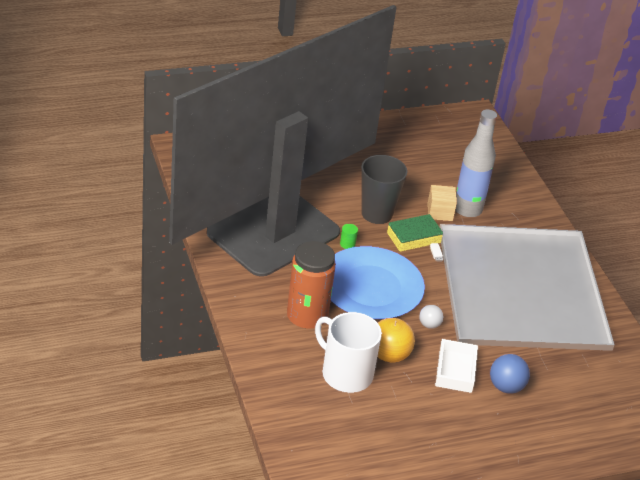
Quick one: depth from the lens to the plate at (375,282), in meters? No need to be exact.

2.5

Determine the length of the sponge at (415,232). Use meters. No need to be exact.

0.1

